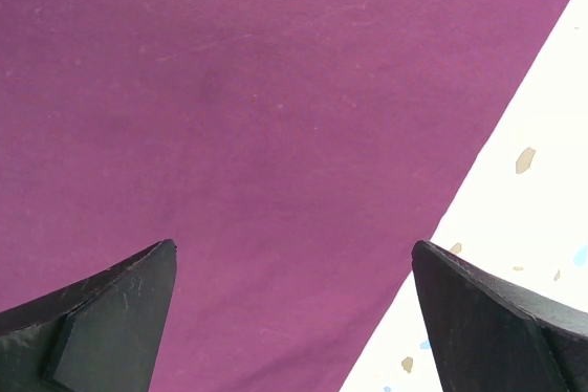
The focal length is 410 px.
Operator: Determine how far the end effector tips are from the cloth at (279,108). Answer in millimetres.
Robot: About 126 millimetres from the cloth at (279,108).
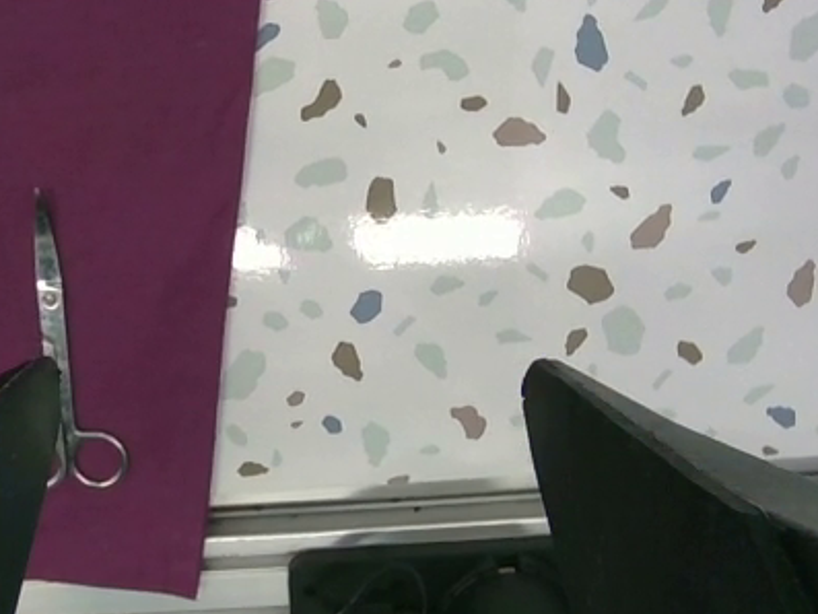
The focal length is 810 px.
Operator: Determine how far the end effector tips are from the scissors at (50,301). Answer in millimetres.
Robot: About 214 millimetres from the scissors at (50,301).
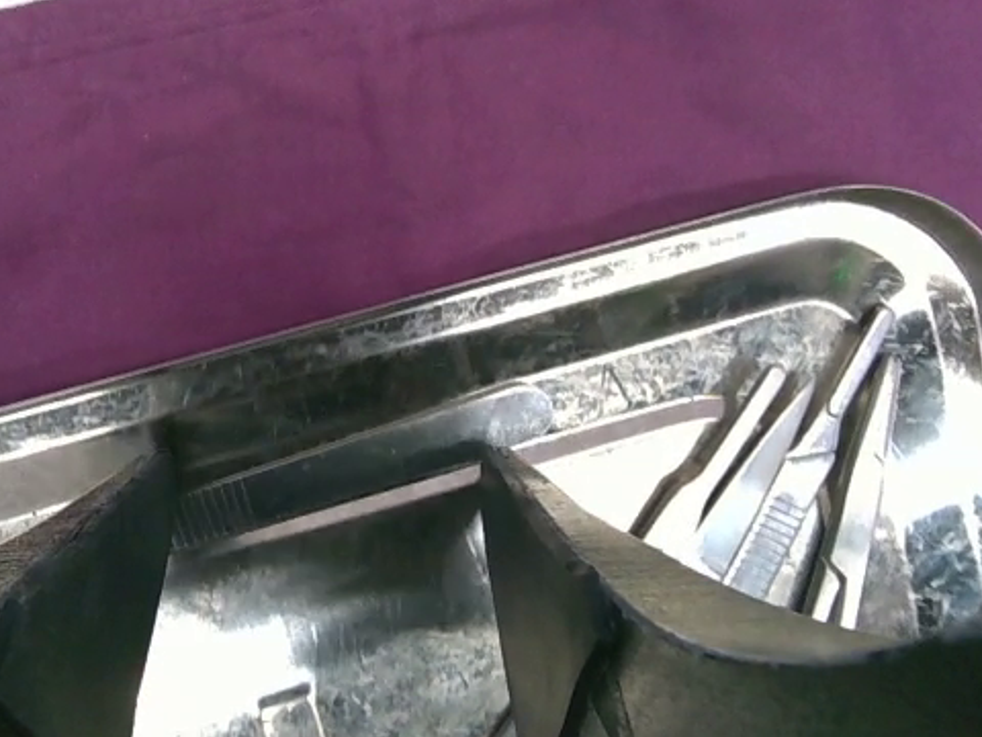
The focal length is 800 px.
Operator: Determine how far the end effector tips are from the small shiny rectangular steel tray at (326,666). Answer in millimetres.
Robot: About 40 millimetres from the small shiny rectangular steel tray at (326,666).
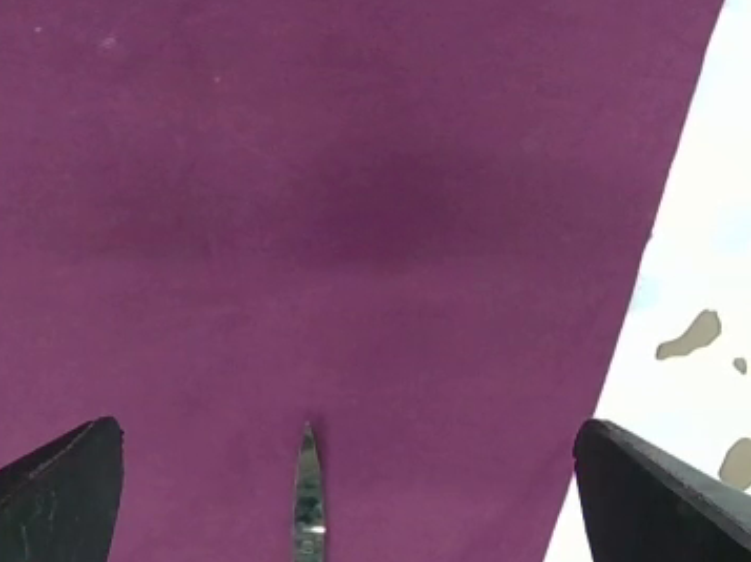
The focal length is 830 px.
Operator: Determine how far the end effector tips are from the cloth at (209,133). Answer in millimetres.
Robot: About 92 millimetres from the cloth at (209,133).
